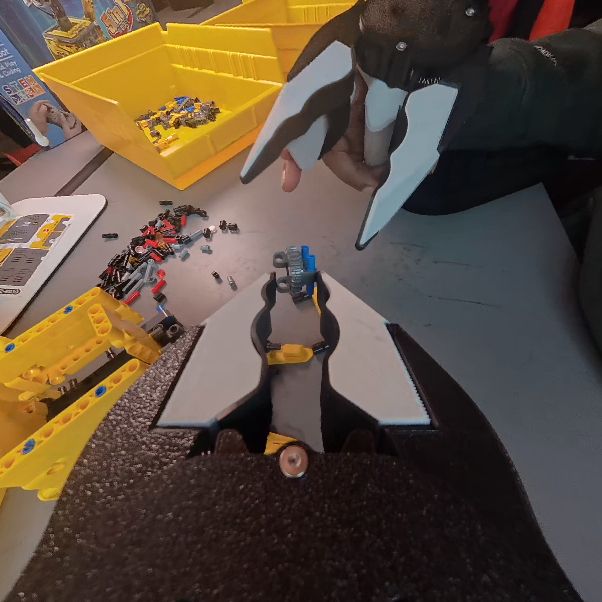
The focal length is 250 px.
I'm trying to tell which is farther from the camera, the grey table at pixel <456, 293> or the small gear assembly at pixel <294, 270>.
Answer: The grey table.
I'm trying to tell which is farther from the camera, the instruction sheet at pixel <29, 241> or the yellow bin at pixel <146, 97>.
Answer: The yellow bin.
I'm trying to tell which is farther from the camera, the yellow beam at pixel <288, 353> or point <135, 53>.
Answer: Point <135, 53>.
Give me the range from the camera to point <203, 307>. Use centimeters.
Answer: ~22.5 centimeters.
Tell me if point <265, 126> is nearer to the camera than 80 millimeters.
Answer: Nope.
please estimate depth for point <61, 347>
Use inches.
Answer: ~6.0 inches.
